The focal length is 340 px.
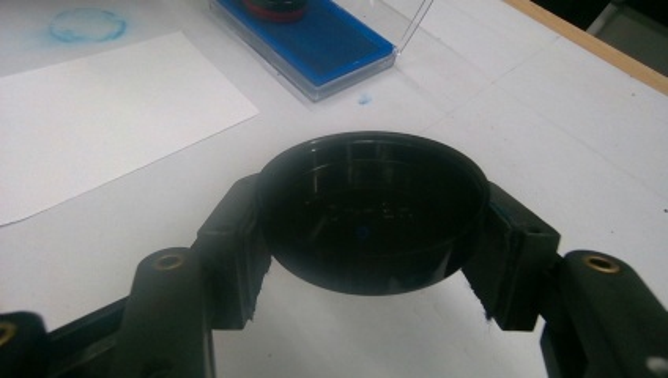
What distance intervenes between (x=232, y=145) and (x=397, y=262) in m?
0.16

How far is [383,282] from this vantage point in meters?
0.08

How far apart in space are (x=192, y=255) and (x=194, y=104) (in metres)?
0.17

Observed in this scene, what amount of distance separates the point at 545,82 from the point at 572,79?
0.04 meters

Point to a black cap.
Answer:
[369, 213]

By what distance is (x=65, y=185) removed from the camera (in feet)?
0.57

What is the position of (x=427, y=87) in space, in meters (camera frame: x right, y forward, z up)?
(0.076, 0.274, 0.082)

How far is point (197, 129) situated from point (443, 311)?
0.568ft

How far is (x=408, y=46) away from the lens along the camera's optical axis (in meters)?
0.30

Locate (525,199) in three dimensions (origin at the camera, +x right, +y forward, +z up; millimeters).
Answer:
(126, 222, -6)

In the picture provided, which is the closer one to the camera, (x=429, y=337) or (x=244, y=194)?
(x=244, y=194)

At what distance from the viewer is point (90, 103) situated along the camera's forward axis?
8.15 inches

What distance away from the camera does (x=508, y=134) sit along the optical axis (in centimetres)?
25.7

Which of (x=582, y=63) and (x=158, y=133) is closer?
(x=158, y=133)

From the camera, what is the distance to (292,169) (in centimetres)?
11.6

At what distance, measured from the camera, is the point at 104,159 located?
0.612 feet

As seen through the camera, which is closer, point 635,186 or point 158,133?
point 158,133

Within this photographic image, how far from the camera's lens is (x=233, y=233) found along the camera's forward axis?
74 millimetres
